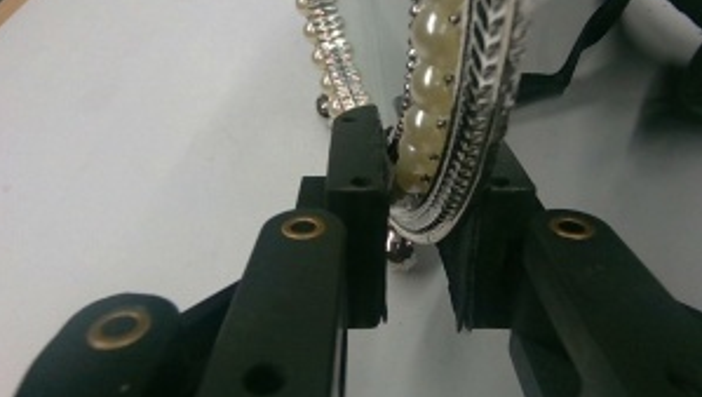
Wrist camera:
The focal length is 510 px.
Distance from point x=81, y=205 to point x=301, y=221 (centimetres)?
Answer: roughly 15.3 cm
Work out how far the thin black strap is from the camera's viewpoint. I need it in centimetres. Answer 'None' if you can't see it.
Answer: roughly 14.6 cm
